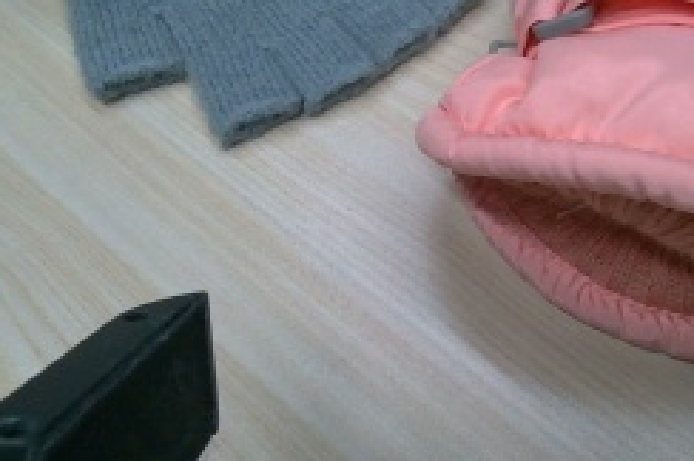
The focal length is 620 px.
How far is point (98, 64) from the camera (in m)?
0.18
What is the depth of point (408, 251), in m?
0.15
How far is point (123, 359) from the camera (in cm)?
6.9
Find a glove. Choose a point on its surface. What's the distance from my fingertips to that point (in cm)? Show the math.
Where the fingertips would meet: at (488, 306), depth ≈ 11.2 cm
Glove: at (274, 15), depth ≈ 18.9 cm
Ahead = object depth - fingertip depth = 18.9 - 11.2 = 7.7 cm
Right of the fingertips ≈ -6.0 cm
Down from the fingertips ≈ -8.5 cm
Straight-line distance = sqrt(ahead^2 + right^2 + down^2) = sqrt(7.7^2 + (-6.0)^2 + (-8.5)^2) = 12.9 cm
